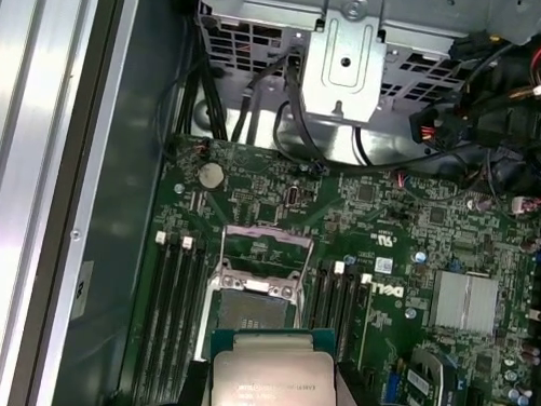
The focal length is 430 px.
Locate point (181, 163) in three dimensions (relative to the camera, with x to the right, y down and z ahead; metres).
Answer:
(-0.071, -0.032, 0.340)

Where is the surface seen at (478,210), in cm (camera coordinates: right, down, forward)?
(16.5, 0.5, 34.5)

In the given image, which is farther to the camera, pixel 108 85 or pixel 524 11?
pixel 524 11

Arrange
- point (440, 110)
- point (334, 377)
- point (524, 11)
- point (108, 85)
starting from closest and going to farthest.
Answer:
point (334, 377)
point (108, 85)
point (524, 11)
point (440, 110)

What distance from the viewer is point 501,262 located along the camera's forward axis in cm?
34.2

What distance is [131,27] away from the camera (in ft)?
0.64

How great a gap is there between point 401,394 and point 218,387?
0.22 meters

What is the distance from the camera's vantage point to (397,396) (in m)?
0.32

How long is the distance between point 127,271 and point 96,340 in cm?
5.6

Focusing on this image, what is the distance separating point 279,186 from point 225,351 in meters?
0.21

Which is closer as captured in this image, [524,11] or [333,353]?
[333,353]

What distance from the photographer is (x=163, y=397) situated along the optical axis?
321mm

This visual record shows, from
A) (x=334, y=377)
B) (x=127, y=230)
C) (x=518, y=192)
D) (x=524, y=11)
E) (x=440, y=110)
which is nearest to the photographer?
(x=334, y=377)

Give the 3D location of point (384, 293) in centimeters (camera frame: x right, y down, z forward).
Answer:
(8.9, 7.0, 33.7)

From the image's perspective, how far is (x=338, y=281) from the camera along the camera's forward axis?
0.33 meters

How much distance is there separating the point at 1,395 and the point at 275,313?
0.24 metres

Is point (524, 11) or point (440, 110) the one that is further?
point (440, 110)

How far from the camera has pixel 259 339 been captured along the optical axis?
0.15m

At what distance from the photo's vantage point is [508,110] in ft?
0.90

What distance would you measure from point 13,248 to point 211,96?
0.21 meters

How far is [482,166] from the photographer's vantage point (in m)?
0.34

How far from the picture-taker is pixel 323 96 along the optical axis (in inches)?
10.40

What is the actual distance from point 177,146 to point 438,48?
0.658ft
